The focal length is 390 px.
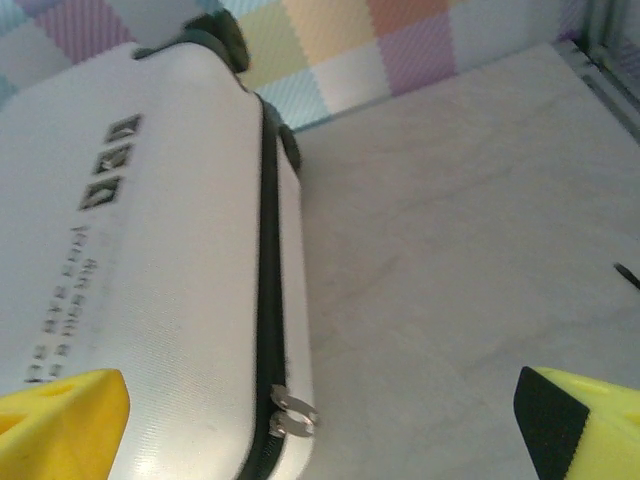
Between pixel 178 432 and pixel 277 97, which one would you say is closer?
pixel 178 432

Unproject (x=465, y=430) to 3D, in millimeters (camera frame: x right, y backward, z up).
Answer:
(111, -289, -140)

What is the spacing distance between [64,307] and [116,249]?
3.7 centimetres

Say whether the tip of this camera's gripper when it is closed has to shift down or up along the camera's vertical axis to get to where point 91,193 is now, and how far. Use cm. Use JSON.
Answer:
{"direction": "up", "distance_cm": 6.4}

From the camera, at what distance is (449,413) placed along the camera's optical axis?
11.76 inches

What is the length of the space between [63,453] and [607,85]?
542 millimetres

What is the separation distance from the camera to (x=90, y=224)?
0.222 metres

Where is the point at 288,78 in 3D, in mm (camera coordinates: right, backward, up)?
(-35, -506, 211)

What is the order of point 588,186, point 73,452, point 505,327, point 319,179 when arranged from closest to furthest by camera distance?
point 73,452, point 505,327, point 588,186, point 319,179

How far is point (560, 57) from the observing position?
0.455 m

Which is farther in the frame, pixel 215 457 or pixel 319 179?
pixel 319 179

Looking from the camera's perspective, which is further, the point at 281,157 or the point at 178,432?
the point at 281,157

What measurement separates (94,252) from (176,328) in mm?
63

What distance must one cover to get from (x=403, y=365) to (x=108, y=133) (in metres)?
0.288

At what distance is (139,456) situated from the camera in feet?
0.553

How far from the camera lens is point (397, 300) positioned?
36.5 centimetres

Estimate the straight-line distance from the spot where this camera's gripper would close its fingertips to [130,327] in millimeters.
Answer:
128

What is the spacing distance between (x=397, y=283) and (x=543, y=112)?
0.823 ft

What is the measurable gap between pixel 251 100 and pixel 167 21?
0.625 feet

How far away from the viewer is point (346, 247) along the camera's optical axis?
0.419 meters

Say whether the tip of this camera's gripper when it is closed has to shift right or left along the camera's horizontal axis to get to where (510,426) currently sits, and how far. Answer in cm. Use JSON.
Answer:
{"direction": "right", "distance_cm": 13.9}

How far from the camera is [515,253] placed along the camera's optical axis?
34.8 centimetres

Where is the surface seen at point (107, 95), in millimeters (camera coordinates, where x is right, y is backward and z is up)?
(-159, -297, 111)

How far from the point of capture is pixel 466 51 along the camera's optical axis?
1.625ft

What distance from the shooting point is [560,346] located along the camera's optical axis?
0.296 metres

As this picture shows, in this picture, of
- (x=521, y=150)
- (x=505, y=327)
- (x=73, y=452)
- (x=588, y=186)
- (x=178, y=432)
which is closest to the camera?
(x=73, y=452)

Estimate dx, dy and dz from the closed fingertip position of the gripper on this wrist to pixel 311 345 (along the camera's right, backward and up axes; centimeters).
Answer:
(-0.5, -27.9, -6.4)
